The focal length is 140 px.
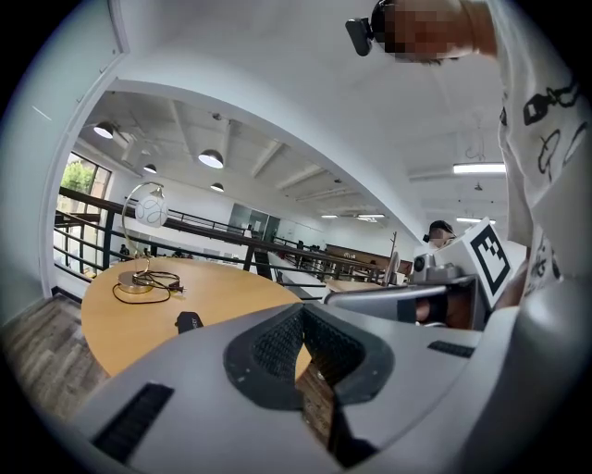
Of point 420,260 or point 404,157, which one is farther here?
point 404,157

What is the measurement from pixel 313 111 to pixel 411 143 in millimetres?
2088

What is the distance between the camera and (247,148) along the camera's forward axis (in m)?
3.955

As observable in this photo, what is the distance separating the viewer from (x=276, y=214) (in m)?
6.372

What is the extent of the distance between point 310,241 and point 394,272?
4.331 meters

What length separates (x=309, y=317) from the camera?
0.094m

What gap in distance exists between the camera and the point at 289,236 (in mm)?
6249

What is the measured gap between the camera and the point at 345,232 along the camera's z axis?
20.449ft

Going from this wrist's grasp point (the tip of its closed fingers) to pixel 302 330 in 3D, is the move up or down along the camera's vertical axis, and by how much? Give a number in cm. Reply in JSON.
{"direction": "down", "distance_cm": 2.1}

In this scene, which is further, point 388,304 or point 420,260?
point 420,260

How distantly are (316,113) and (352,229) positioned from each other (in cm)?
535.0

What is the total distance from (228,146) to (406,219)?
5707mm

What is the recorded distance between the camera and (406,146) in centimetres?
208.7

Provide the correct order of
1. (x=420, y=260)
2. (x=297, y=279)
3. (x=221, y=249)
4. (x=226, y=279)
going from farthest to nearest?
(x=221, y=249) > (x=297, y=279) > (x=226, y=279) > (x=420, y=260)

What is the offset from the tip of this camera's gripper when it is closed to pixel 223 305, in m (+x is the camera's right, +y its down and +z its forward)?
(-0.314, 0.233, 0.387)

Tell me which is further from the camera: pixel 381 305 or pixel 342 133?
pixel 342 133

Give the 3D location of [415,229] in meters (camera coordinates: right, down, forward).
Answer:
(3.494, -0.207, 3.437)

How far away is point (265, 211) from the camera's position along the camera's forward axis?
20.527ft

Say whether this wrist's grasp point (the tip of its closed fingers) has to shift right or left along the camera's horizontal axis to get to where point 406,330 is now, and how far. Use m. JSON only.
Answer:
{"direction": "right", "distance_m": 0.045}

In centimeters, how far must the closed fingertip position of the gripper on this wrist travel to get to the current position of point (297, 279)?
485.9

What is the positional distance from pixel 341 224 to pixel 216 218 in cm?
566.2

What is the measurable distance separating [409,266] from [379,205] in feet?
12.282

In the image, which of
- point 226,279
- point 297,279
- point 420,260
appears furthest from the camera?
point 297,279

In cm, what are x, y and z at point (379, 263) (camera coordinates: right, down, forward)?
(341.8, 114.8, 533.1)

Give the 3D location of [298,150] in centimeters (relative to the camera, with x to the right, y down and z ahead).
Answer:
(0.1, -104.7, 154.9)

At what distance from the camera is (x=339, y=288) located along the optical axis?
1.307 meters

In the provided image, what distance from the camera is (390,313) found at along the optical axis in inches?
3.45
